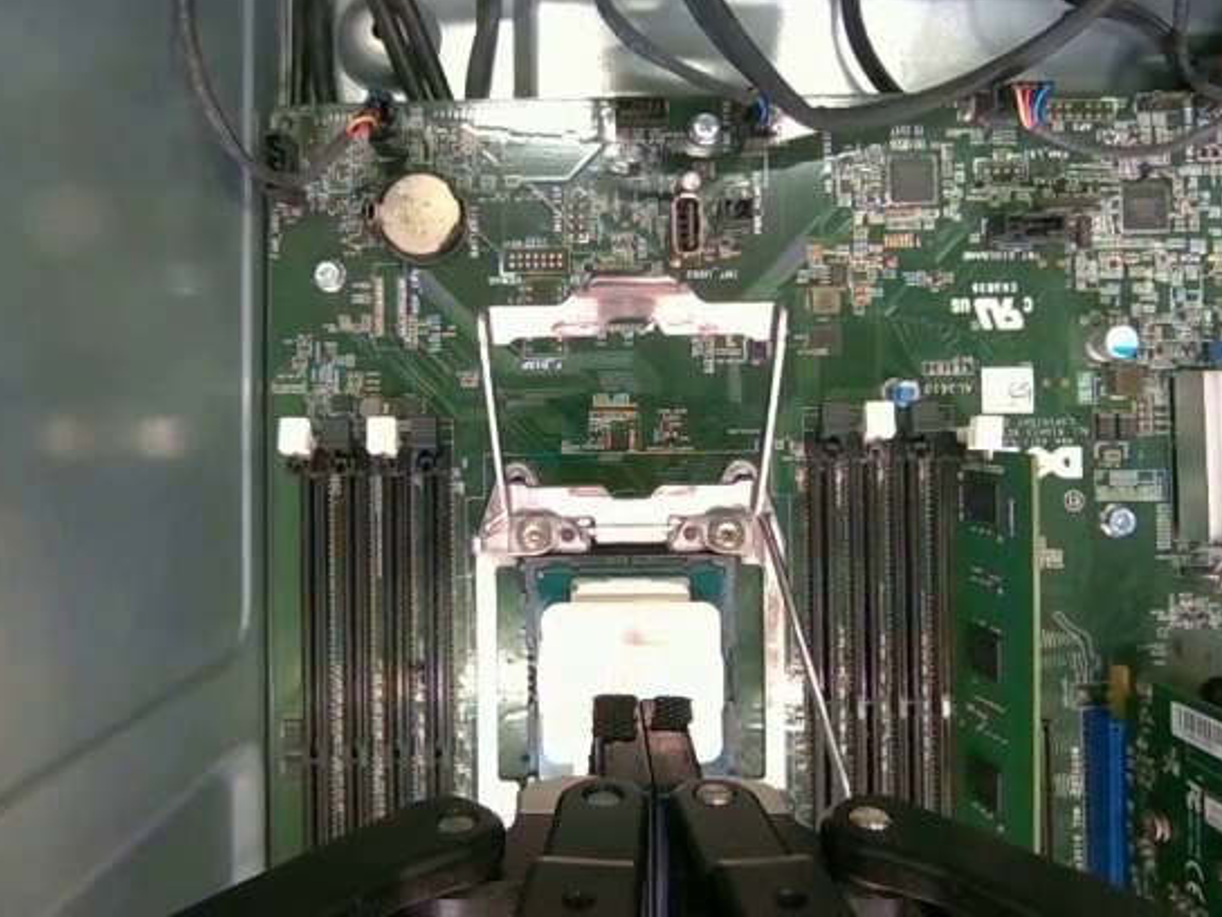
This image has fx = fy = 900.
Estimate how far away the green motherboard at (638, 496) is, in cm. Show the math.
True span ≈ 22.5 cm
Endpoints: (271, 486), (1178, 513)
Span in pixels = √((1178 - 271)² + (513 - 486)²) = 907 px
Depth = focal length · true span / span in pixels = 900 · 22.5 / 907 = 22.3 cm
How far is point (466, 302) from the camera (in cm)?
22.3
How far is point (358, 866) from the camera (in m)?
0.10
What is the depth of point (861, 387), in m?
0.22
